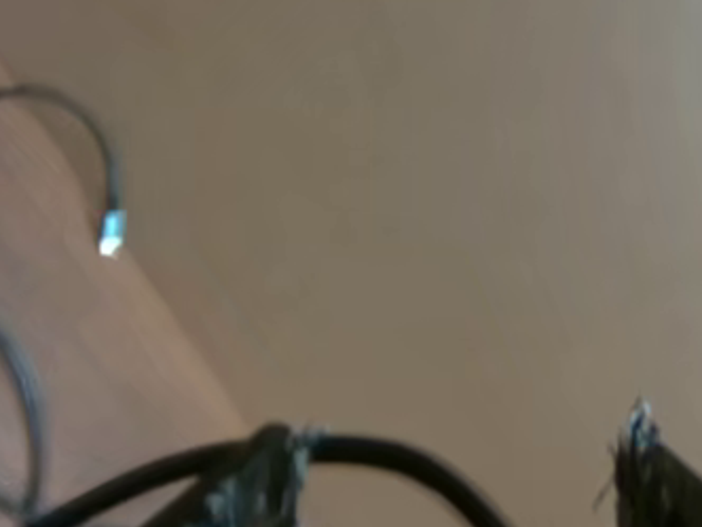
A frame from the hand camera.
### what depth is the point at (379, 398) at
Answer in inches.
About 23.6in

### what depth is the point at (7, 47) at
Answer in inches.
About 19.6in

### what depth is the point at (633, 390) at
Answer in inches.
About 21.4in

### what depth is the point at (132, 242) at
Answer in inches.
About 21.8in

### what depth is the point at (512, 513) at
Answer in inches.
About 25.4in

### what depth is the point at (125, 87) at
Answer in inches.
About 19.5in

